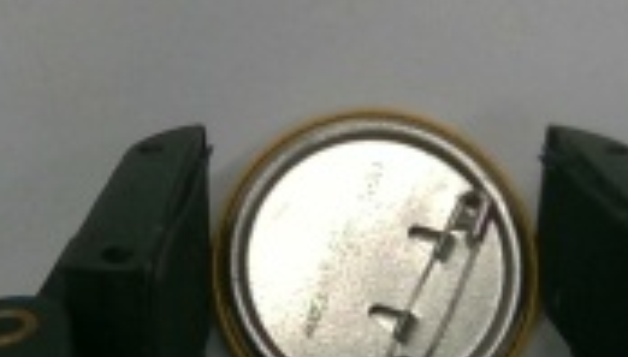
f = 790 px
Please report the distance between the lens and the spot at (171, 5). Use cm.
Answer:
12.3
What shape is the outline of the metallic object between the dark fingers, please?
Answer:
Its outline is round, like a disc.
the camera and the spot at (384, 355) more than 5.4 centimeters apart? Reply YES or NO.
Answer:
YES.
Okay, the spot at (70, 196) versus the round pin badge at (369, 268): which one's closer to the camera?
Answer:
round pin badge at (369, 268)
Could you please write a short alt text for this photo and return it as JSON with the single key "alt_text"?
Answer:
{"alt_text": "The metal back of a pin badge between two dark gripper fingers on a plain grey surface."}
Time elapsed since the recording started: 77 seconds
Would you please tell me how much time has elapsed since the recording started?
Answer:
77 seconds
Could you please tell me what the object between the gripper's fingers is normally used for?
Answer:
It is normally pinned onto clothing or a bag as a decoration or to show a message.
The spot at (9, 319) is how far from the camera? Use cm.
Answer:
6.6
